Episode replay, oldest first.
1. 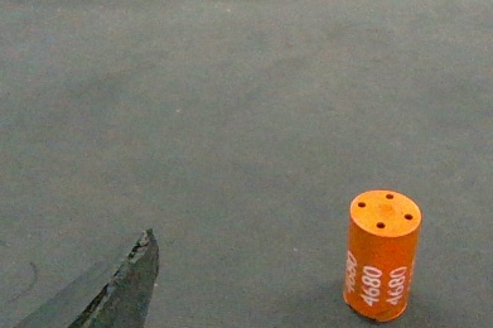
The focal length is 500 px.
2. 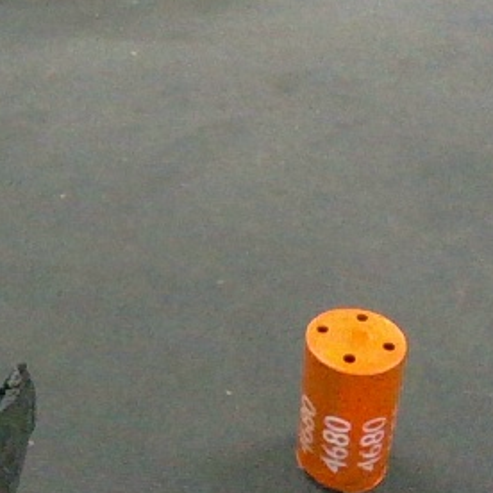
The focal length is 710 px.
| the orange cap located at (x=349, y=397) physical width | 4.3 centimeters. |
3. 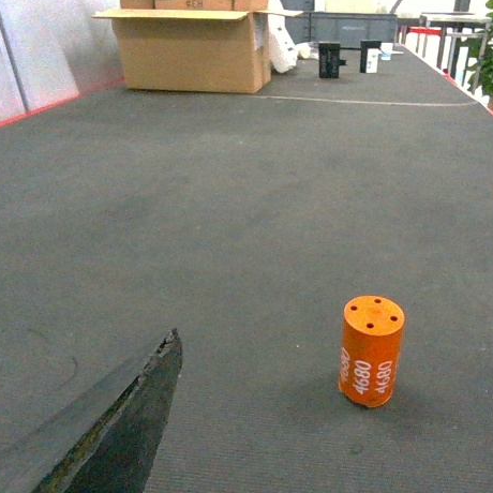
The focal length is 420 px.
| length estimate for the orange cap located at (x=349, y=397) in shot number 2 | 8.8 centimeters. |
